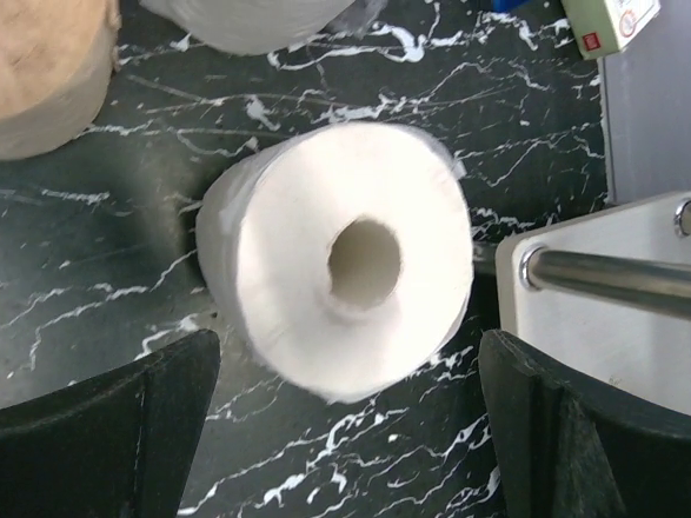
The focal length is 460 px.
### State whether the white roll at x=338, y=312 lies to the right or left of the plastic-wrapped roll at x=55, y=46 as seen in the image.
Right

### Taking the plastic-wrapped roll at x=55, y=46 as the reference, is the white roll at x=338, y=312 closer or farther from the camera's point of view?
Farther

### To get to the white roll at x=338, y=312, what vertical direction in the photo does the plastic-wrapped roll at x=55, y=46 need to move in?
Down

